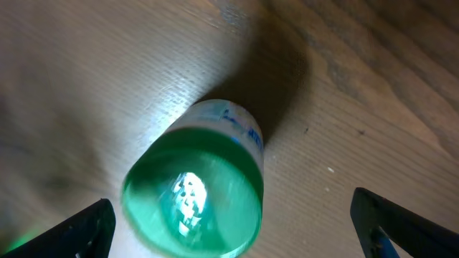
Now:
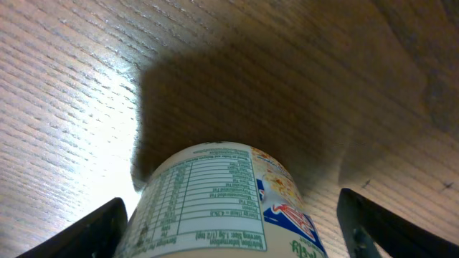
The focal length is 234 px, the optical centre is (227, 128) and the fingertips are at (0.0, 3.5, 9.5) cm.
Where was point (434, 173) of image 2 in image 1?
[349, 122]
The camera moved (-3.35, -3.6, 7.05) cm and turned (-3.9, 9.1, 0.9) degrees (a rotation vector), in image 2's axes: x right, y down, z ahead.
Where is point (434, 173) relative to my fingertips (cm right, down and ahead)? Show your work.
In image 1: (349, 122)
Lens distortion: small
Without the rotation = (349, 122) rotated by (3.9, -9.1, -0.9) degrees = (305, 105)
Disparity in x = 305 − 434 = -129 px
Pixels from centre = 305 − 227 = 78 px
Depth = (focal length × move right − pixels from centre × move ahead) / disparity = (234 × (-3.35) − 78 × 7.05) / (-129) = (-783.9 − 549.9) / (-129) = -1333.8 / (-129) = 10.3 cm
Right of the camera = (x − centre x) × depth / focal length = (434 − 227) × 10.3 / 234 = 9.1 cm
Down from the camera = (y − centre y) × depth / focal length = (173 − 128) × 10.3 / 234 = 2.0 cm
From the fingertips = (right, down, depth) − fingertips = (9.1, 2.0, 10.3) − (0.0, 3.5, 9.5) = (9.1, -1.5, 0.8) cm
Would closing now pinch that exact spot? no
